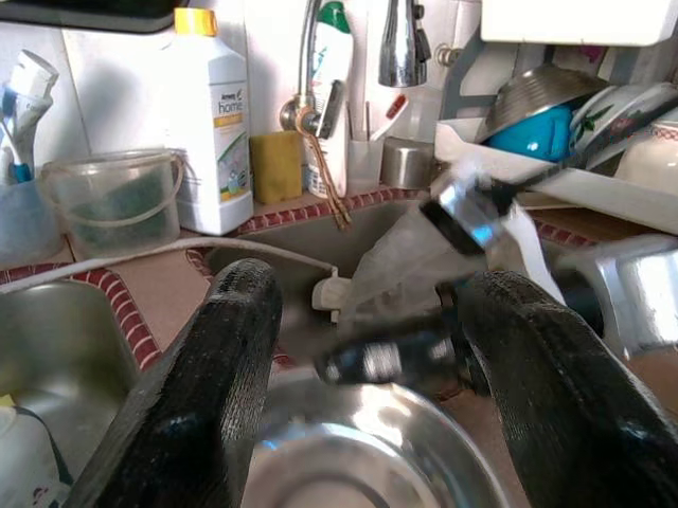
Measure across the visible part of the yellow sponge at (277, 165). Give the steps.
Physical size ≈ 8.9 cm
Endpoints: (275, 133), (280, 200)
Apparent size = √((280 − 275)² + (200 − 133)²) = 67 px
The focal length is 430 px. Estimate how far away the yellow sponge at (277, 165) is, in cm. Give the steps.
Distance from the camera = focal length × physical size / apparent size = 430 × 8.9 / 67 = 57.1 cm
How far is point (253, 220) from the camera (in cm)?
53.2
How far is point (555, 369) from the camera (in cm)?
6.6
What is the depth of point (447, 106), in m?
0.699
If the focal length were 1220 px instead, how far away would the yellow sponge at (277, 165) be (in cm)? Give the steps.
Distance from the camera = focal length × physical size / apparent size = 1220 × 8.9 / 67 = 162.1 cm
